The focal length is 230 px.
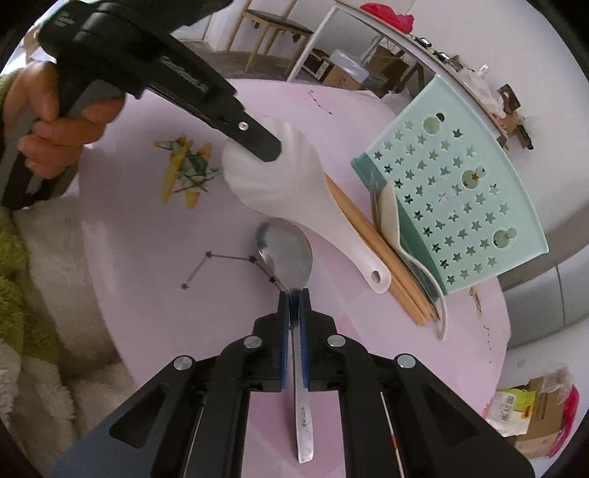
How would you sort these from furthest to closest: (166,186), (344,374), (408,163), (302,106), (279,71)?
(279,71) > (302,106) > (408,163) > (166,186) > (344,374)

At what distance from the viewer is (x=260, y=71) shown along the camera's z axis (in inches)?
47.40

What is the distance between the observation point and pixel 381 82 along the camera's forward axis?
1.125m

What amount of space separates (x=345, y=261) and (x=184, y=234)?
0.403 ft

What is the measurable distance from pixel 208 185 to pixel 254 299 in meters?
0.088

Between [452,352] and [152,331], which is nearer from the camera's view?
[152,331]

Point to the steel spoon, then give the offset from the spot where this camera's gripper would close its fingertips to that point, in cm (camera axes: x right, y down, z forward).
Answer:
(285, 254), offset (-0.6, -2.9, 1.8)

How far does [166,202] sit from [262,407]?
14.4 cm

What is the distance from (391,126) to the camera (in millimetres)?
194

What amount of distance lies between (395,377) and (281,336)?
4.5 cm

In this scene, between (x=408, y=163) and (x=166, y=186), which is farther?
(x=408, y=163)

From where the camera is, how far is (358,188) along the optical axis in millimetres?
233

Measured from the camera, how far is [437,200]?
0.599ft

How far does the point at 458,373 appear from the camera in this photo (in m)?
0.190

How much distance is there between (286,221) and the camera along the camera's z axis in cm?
16.1

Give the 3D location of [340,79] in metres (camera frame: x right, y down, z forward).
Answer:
(0.285, -0.991, 1.081)

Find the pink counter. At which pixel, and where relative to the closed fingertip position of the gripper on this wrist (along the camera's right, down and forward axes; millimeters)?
[147, 257], offset (-88, -28, -13)

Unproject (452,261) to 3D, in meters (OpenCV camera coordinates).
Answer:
(0.161, 0.019, 0.186)

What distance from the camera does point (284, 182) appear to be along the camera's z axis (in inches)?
6.87

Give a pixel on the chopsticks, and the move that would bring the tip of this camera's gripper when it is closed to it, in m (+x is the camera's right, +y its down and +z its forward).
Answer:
(372, 243), offset (0.070, -0.037, 0.066)
